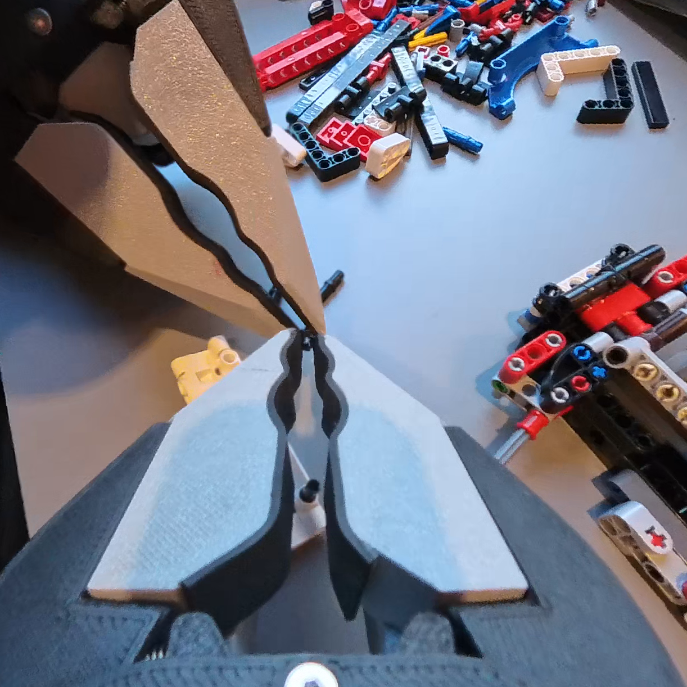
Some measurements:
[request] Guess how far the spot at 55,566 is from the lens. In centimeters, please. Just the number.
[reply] 6.1
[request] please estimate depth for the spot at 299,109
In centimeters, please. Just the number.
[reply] 25.7
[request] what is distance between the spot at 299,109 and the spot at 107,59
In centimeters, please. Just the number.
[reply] 13.3
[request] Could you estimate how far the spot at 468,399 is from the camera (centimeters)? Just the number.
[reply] 18.0
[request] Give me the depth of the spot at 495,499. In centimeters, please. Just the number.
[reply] 7.9
